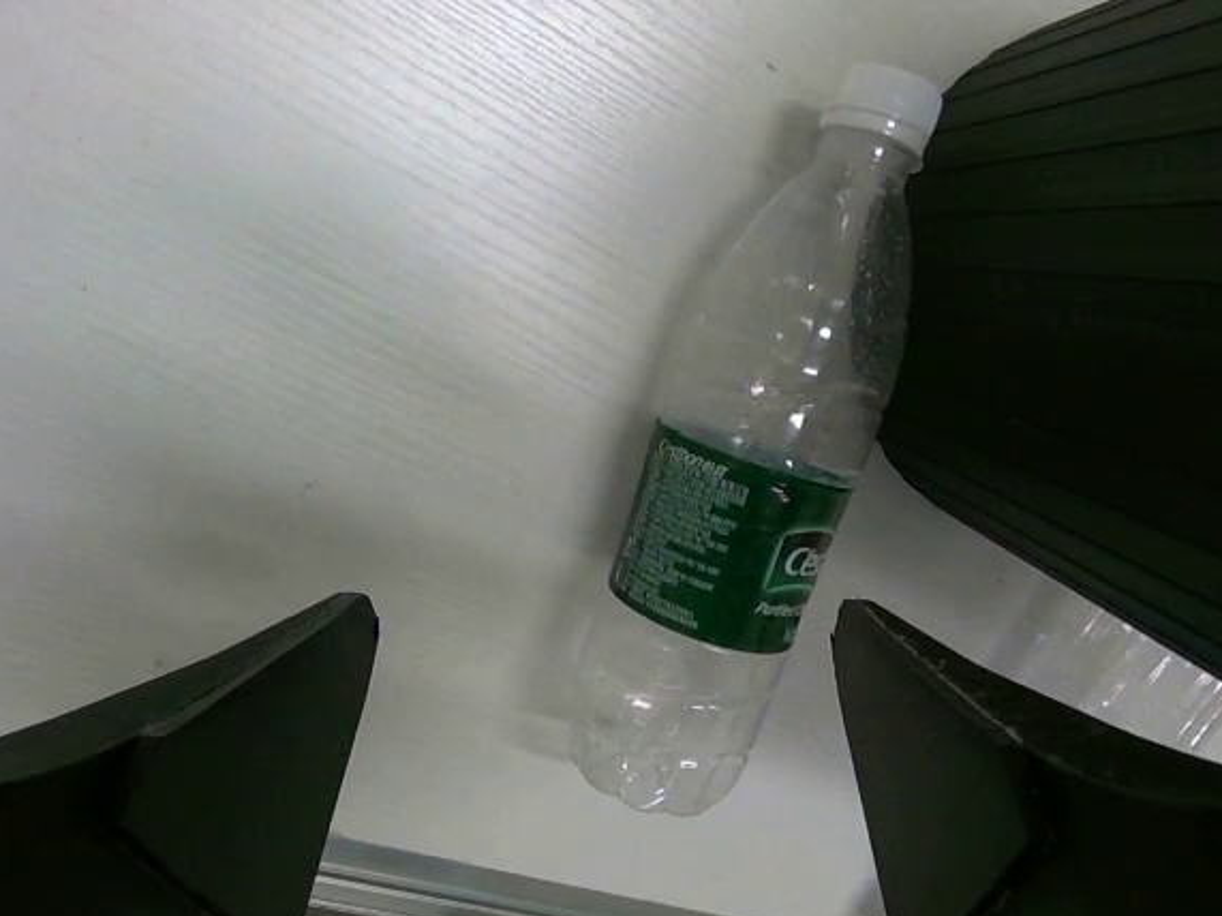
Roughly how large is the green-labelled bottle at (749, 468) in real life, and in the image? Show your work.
True size ≈ 22.7 cm
Opposite edges: (636, 808), (883, 67)
Size in pixels = √((883 − 636)² + (808 − 67)²) = 781 px
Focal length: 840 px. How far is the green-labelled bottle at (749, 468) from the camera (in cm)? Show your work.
Distance = focal length × true size / size in pixels = 840 × 22.7 / 781 = 24.4 cm
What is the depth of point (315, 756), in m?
0.125
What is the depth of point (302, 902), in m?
0.121
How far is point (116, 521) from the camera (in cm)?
24.0
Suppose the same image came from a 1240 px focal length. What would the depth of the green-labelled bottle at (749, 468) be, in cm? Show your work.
Distance = focal length × true size / size in pixels = 1240 × 22.7 / 781 = 36.0 cm
